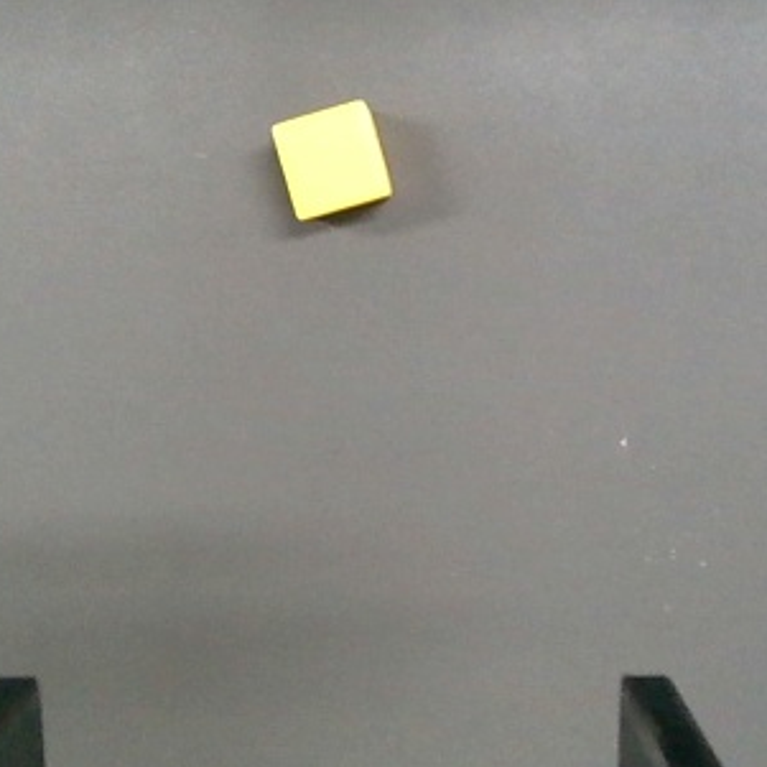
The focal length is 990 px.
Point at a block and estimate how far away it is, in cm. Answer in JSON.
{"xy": [332, 161], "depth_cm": 50.1}
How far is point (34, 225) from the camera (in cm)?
56.1
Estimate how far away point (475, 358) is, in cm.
56.1
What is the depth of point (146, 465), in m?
0.578
